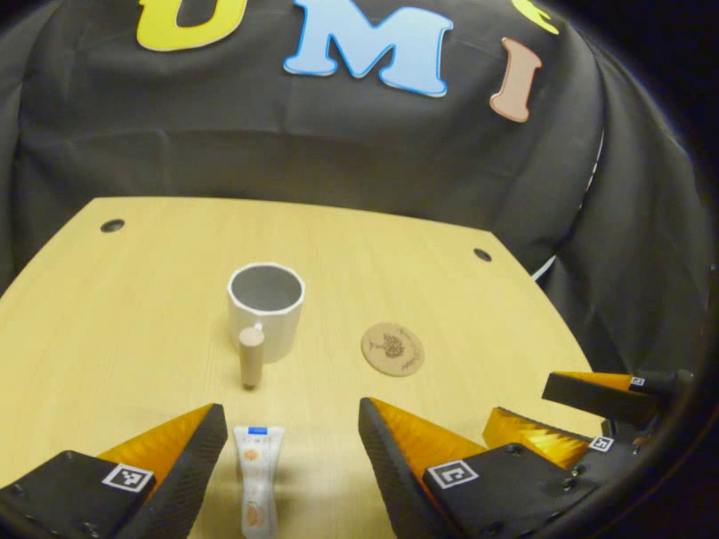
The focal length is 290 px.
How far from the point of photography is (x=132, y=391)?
21.5 centimetres

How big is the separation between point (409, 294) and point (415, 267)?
4.10 inches

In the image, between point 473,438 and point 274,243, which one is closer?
point 473,438

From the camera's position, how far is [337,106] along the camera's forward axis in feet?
1.915

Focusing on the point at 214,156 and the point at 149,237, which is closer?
the point at 149,237

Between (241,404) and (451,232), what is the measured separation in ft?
2.439

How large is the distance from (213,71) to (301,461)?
835 mm

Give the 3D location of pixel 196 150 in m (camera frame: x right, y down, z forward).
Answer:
(-0.393, -0.354, 0.577)

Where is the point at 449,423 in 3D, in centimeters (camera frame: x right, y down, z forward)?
(13.5, 22.7, 31.8)

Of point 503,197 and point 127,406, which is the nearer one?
point 127,406

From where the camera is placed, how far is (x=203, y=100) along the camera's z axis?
49.5 centimetres

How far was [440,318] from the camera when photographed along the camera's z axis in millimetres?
484

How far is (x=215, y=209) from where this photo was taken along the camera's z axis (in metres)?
0.592

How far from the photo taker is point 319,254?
54.1 cm

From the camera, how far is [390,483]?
0.078 metres

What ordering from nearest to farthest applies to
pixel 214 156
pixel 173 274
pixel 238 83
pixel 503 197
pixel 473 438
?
pixel 473 438 → pixel 173 274 → pixel 238 83 → pixel 214 156 → pixel 503 197

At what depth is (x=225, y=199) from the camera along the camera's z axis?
641mm

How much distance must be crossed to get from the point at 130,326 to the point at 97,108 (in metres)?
0.686

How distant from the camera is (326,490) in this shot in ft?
0.670

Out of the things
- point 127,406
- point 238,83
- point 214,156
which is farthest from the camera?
point 214,156

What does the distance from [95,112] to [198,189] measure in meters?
0.425

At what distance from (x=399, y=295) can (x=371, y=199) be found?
378 millimetres

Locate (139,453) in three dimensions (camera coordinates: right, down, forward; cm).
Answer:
(-7.7, 8.1, 6.1)
